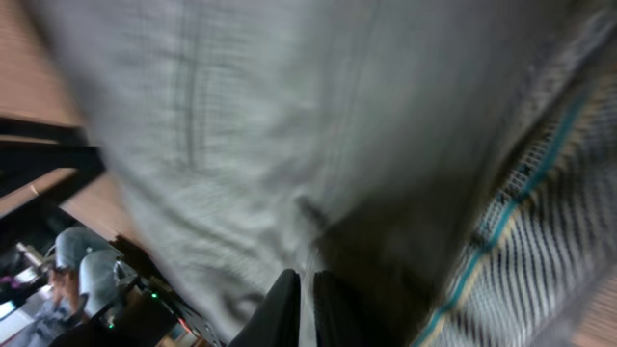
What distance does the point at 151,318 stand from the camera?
396mm

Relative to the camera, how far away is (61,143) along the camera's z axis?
148 millimetres

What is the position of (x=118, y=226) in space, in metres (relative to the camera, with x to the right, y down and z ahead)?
(-0.285, 0.083, 0.472)

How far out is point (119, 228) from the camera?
1.548 ft

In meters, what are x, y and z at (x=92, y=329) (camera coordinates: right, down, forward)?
(-0.248, 0.182, 0.359)

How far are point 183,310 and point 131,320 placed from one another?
61 millimetres

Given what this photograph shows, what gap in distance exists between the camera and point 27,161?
148 millimetres

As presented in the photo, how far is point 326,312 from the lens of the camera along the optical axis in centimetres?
6.7

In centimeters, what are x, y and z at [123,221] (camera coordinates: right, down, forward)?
(-25.5, 6.8, 43.5)

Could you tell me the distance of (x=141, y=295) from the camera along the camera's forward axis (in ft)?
1.320

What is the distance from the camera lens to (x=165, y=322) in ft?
1.340

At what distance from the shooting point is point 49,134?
0.144 meters

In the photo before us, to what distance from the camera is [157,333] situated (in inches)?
15.77
